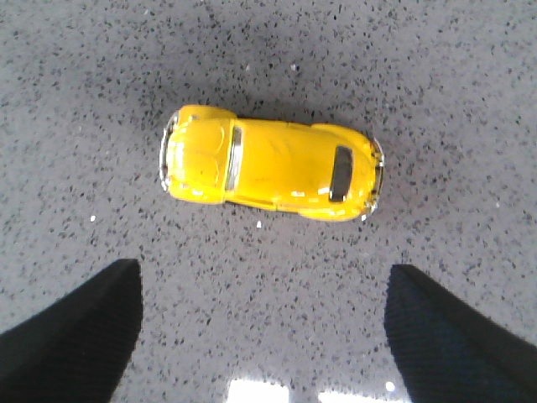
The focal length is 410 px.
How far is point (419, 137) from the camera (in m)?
0.221
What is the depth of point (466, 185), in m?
0.221
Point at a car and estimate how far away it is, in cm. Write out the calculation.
Position in the image: (320, 171)
Edges: (265, 209), (277, 121)
Apparent size = √((277 - 265)² + (209 - 121)²) = 89 px
True size ≈ 4.2 cm
Distance = focal length × true size / apparent size = 410 × 4.2 / 89 = 19.3 cm
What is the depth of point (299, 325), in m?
0.225
